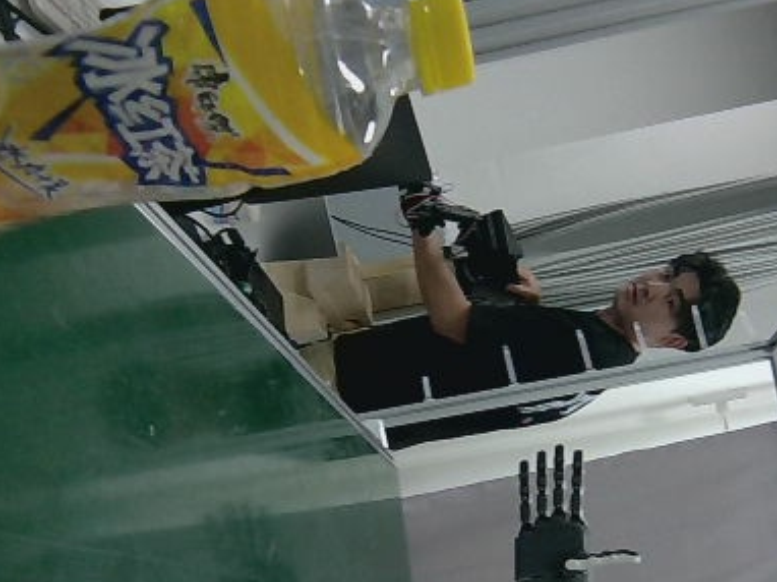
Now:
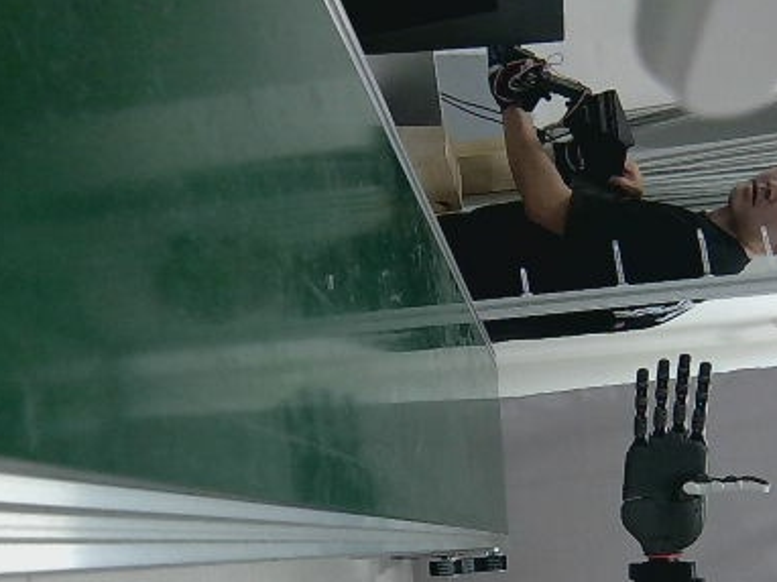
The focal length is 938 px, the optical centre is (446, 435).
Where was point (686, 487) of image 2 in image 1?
[568, 564]
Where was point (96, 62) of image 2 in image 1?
out of view
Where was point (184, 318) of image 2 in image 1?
out of view
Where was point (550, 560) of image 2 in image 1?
out of view
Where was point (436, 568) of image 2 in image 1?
out of view
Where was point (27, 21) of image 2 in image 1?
out of view
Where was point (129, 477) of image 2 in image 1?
out of view
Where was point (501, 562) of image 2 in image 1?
out of view
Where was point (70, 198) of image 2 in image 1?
out of view
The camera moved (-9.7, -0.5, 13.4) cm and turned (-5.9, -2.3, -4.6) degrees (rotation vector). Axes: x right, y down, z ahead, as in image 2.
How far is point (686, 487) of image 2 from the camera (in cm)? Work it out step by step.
In image 1: (568, 564)
Lens distortion: small
With the camera's turn undone = (568, 564) rotated by (5.9, 2.3, 4.6) degrees = (598, 478)
Disparity in x = 598 − 686 = -88 px
Pixels from centre = 598 − 446 = 152 px
Depth = (focal length × move right − pixels from centre × move ahead) / disparity = (938 × (-9.7) − 152 × 13.4) / (-88) = (-9098.6 − 2036.8) / (-88) = -11135.4 / (-88) = 126.5 cm
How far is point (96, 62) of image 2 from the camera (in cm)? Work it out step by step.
In image 1: out of view, so can't triangulate
Depth by eye ≈ 21.6 cm
